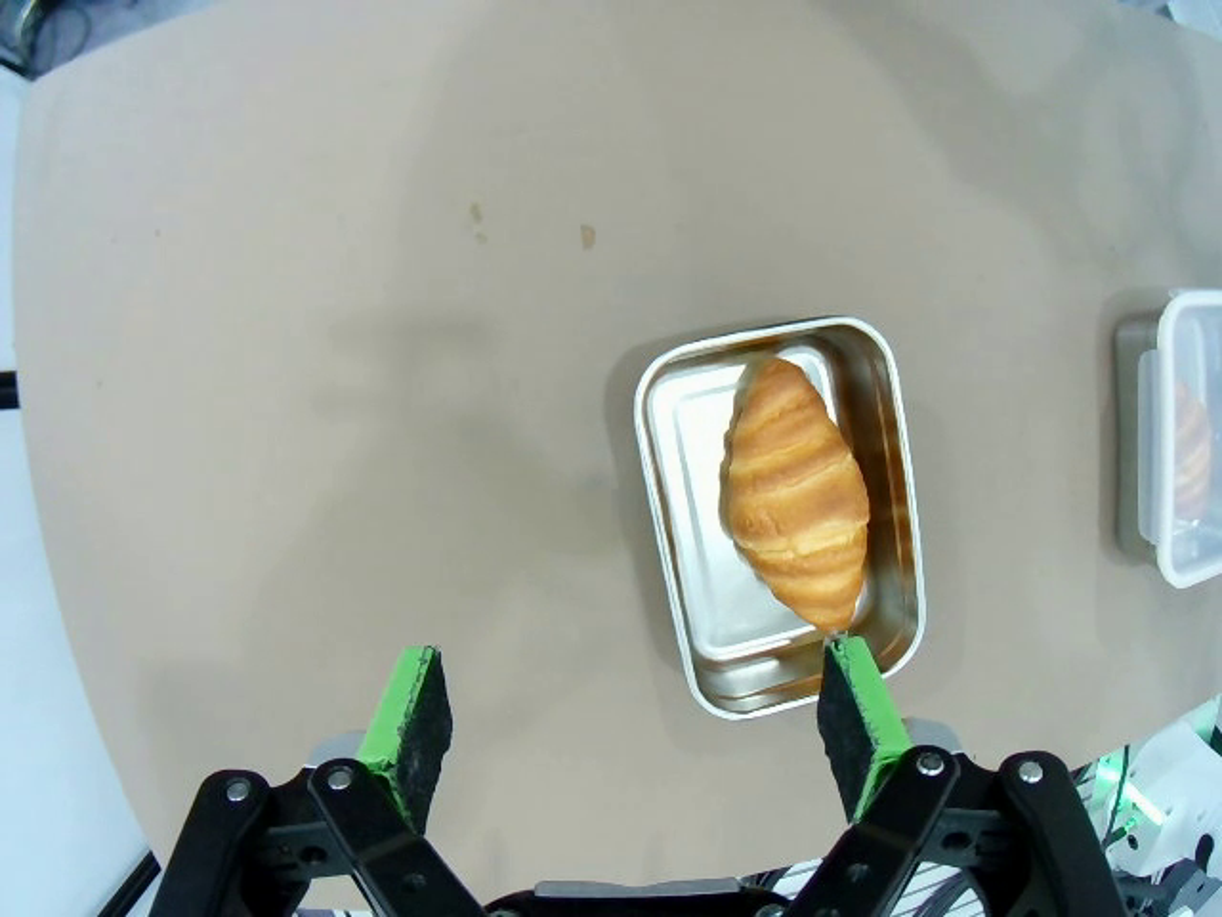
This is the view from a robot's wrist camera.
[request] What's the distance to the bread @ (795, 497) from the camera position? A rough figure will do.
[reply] 32 centimeters
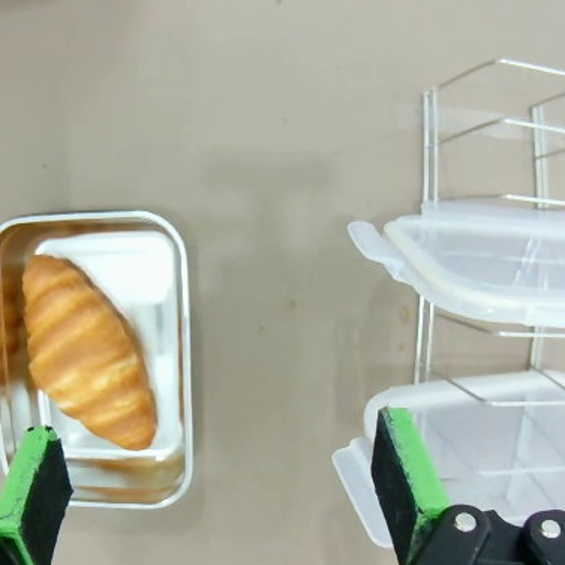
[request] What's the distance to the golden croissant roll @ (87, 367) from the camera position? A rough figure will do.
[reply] 33 centimeters
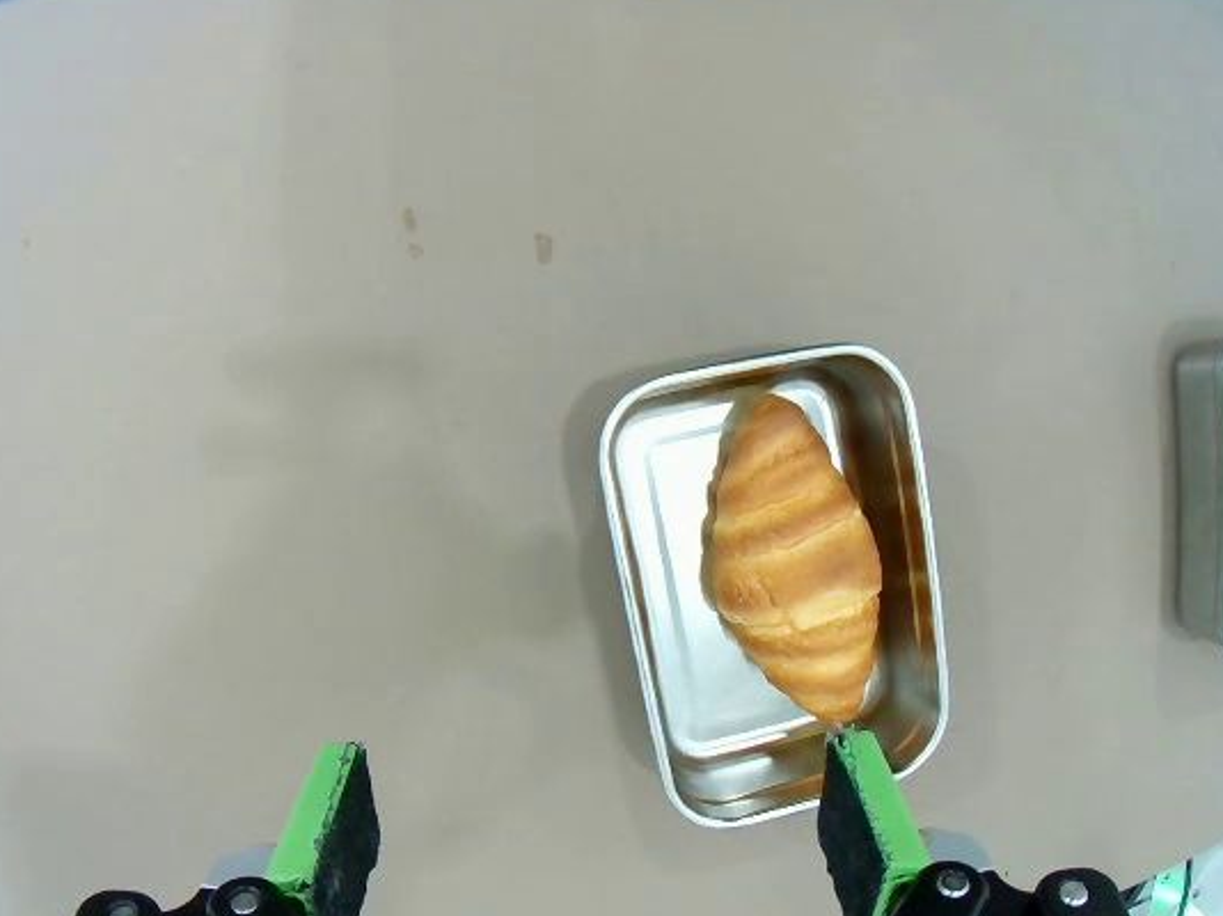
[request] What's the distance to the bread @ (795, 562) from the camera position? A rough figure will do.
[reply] 32 centimeters
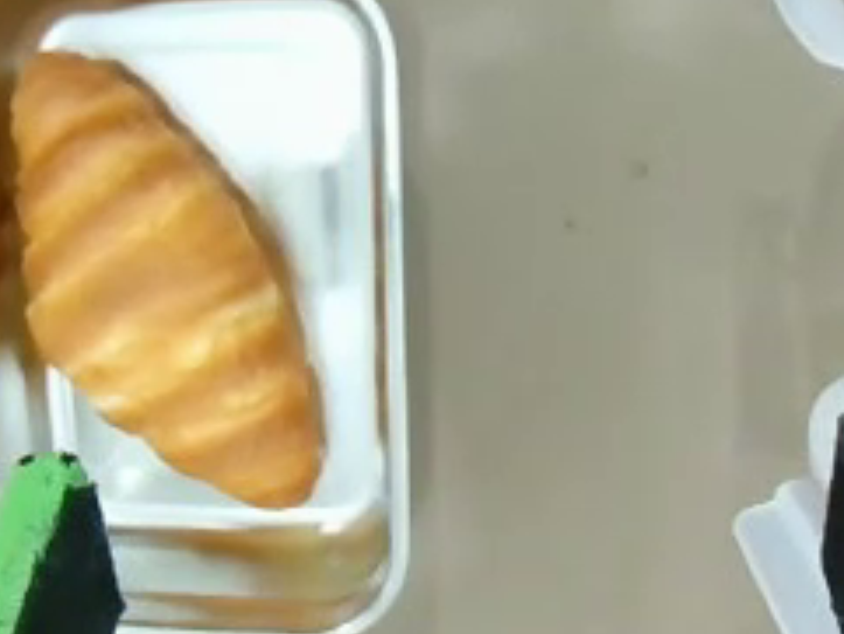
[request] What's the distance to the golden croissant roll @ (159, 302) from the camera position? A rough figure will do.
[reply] 33 centimeters
